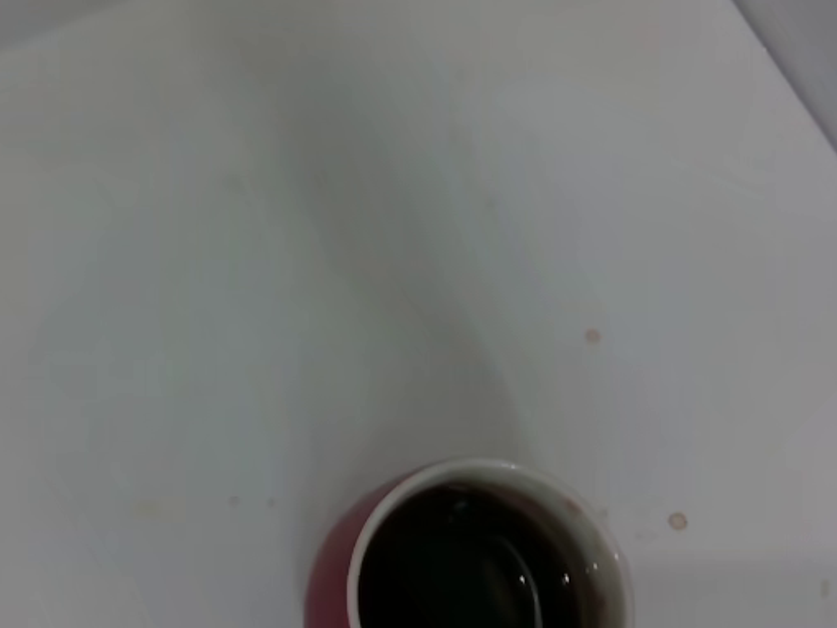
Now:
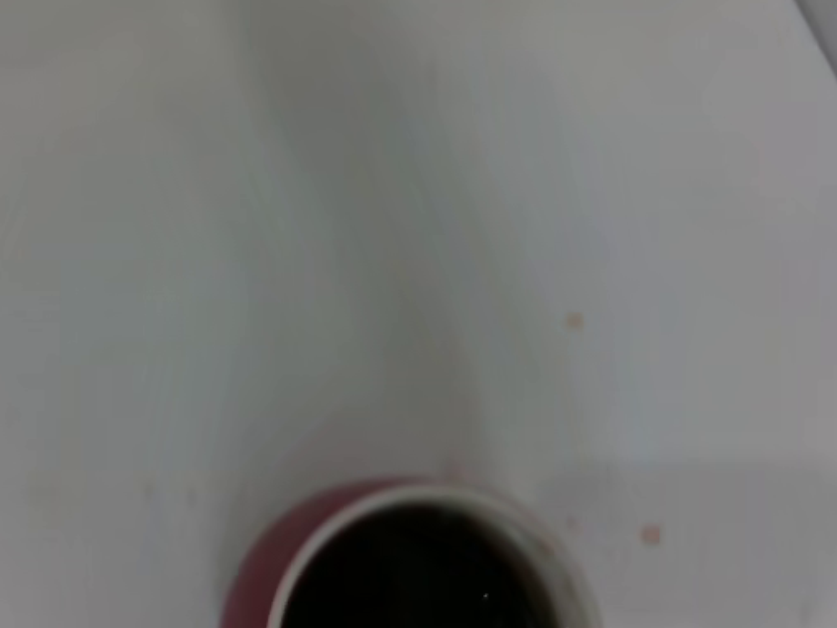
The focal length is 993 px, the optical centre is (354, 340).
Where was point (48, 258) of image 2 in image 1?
[140, 311]
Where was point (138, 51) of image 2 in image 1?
[204, 138]
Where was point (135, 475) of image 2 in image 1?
[223, 487]
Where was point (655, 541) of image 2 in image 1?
[682, 527]
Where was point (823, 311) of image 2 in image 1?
[814, 315]
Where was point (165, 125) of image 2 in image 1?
[230, 196]
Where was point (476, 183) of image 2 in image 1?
[496, 225]
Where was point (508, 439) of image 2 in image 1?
[543, 441]
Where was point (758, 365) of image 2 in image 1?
[761, 365]
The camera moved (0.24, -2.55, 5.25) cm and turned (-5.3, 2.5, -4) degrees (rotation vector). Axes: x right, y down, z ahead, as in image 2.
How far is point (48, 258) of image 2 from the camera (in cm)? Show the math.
Match in image 1: (140, 311)
Lens distortion: small
With the camera's turn undone = (140, 311) rotated by (5.3, -2.5, 4) degrees = (98, 201)
Shift in y = 201 - 258 = -57 px
Pixels from centre = 201 - 340 = -139 px
Depth = (focal length × move down - pixels from centre × move ahead) / shift = (993 × (-2.55) - (-139) × 5.25) / (-57) = (-2532.15 - (-729.75)) / (-57) = -1802.4 / (-57) = 31.6 cm
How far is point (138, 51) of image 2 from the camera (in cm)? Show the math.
Match in image 1: (204, 138)
Lens distortion: small
With the camera's turn undone = (204, 138) rotated by (5.3, -2.5, 4) degrees = (173, 26)
Shift in x = 173 - 138 = 35 px
Pixels from centre = 173 - 354 = -181 px
Depth = (focal length × move right - pixels from centre × move ahead) / shift = (993 × 0.24 - (-181) × 5.25) / 35 = (238.32 - (-950.25)) / 35 = 1188.57 / 35 = 34.0 cm
